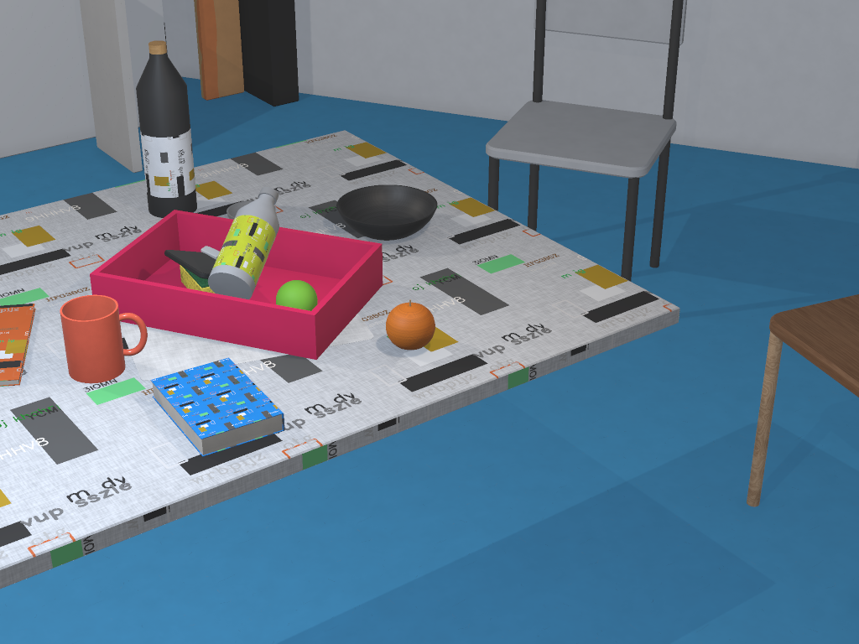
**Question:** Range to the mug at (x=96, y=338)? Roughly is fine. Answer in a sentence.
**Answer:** The estimated depth of the mug at (x=96, y=338) from the camera is 6 ft.

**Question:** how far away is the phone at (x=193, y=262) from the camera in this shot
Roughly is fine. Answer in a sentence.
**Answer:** Seen from the camera, the phone at (x=193, y=262) lies at a depth of 7 ft.

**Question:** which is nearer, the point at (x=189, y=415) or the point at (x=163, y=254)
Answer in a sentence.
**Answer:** Of the point at (x=189, y=415) and the point at (x=163, y=254), the camera is closer to the point at (x=189, y=415).

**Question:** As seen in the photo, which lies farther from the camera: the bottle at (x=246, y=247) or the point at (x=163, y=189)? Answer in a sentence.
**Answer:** Between the bottle at (x=246, y=247) and the point at (x=163, y=189), the greater distance from the camera belongs to the point at (x=163, y=189).

